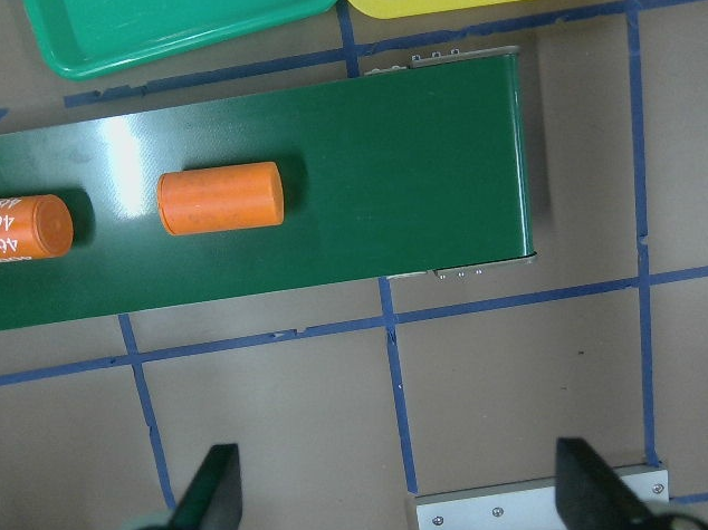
What's farther from the viewpoint: the spot at (48, 202) or the spot at (261, 306)?
the spot at (261, 306)
does the spot at (522, 432) sit further than 90cm away from the lens
Answer yes or no.
no
How far off is the spot at (571, 266) from the spot at (261, 306), in cm?
28.6cm
How far are the spot at (74, 262) and the spot at (113, 285) from each other, in cm?
3.4cm
Could you estimate how far the spot at (113, 285) is from the camera, in cm?
40.7cm
What is the depth value of the spot at (80, 404), in cm?
50.7cm
Which is the more faraway one, the spot at (74, 262) or the spot at (571, 266)?
the spot at (571, 266)
